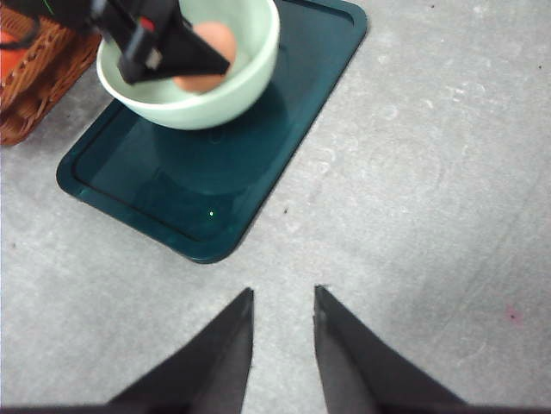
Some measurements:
[request] Let me know the depth of the spot at (534,252). I need it in cm. Tell me briefly.
[reply] 25.4 cm or so.
[request] Tell me the distance from the viewpoint to the spot at (532,266). I need it in cm. Tell me briefly.
[reply] Roughly 25.1 cm.
[request] how far apart the spot at (534,252) and the spot at (27,128)
I need it in cm. Tell me briefly.
[reply] roughly 39.5 cm
[request] I'm wondering how far the spot at (532,266) is from the spot at (27,140). I need it in cm. Tell me briefly.
[reply] Around 39.9 cm, point to point.
